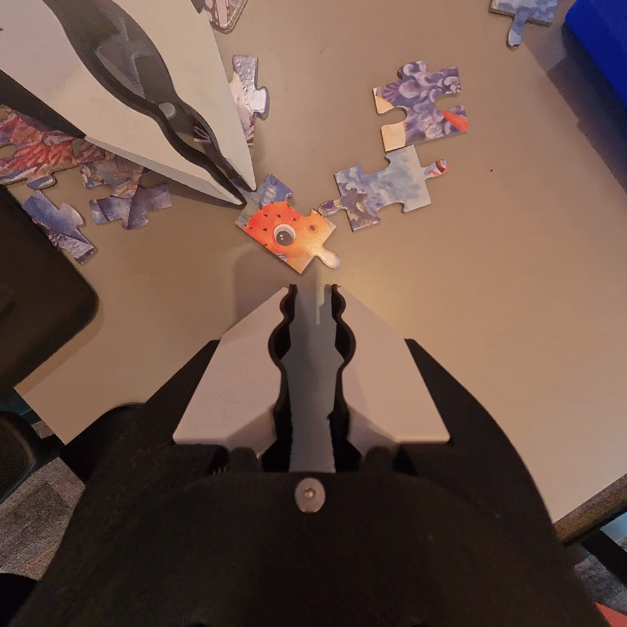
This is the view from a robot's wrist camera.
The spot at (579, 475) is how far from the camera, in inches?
6.4 in.
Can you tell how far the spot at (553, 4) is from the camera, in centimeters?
13.8 cm.
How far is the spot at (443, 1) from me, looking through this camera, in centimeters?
14.1 cm.
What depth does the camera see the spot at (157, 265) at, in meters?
0.156 m.
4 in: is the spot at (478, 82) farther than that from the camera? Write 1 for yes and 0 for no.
1
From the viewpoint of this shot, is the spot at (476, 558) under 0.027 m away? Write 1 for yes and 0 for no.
0
